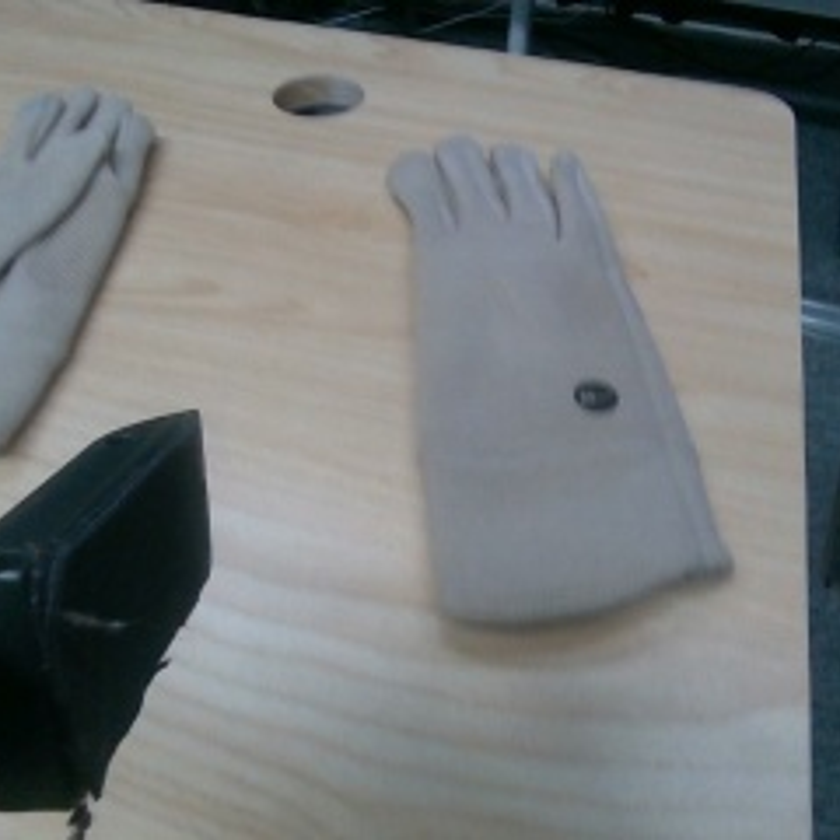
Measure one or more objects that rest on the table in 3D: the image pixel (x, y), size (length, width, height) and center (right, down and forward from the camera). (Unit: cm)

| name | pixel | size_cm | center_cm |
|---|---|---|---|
| beige glove | [558, 460] | [23.2, 8.4, 2.0] | [3.8, -3.6, 27.7] |

